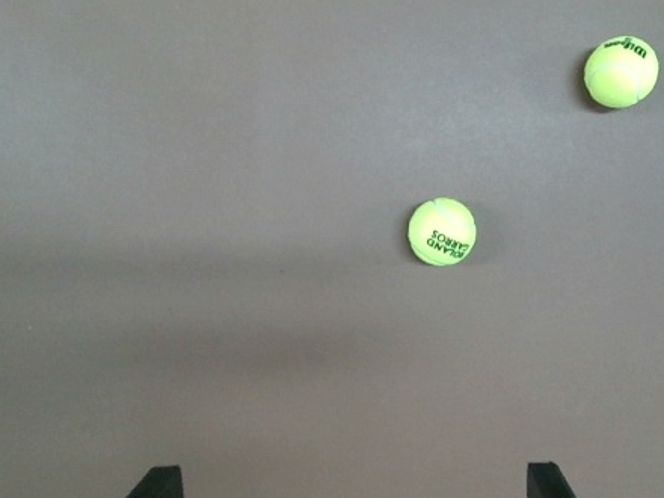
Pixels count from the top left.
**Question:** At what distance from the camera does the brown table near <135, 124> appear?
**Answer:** Approx. 0.636 m.

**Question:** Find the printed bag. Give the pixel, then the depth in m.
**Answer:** No printed bag visible.

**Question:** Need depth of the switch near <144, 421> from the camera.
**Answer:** Not in the image.

